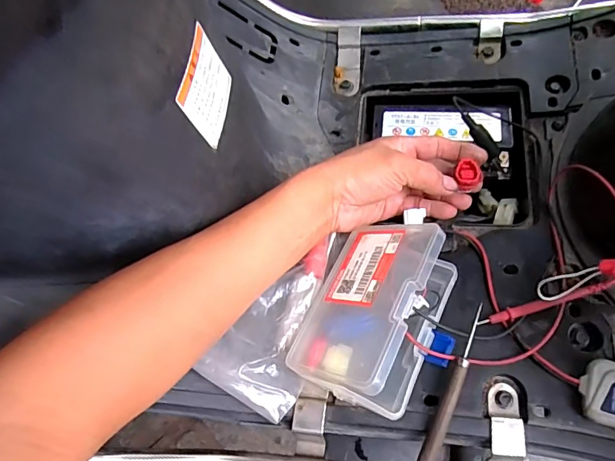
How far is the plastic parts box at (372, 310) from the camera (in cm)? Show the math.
Endpoints: (423, 223), (349, 403)
Physical span ≈ 14.8 cm
Apparent span = sqrt((423 - 349)^2 + (403 - 223)^2) = 195 px
Focal length ≈ 460 px
Depth = focal length * physical span / apparent span = 460 * 14.8 / 195 = 34.9 cm
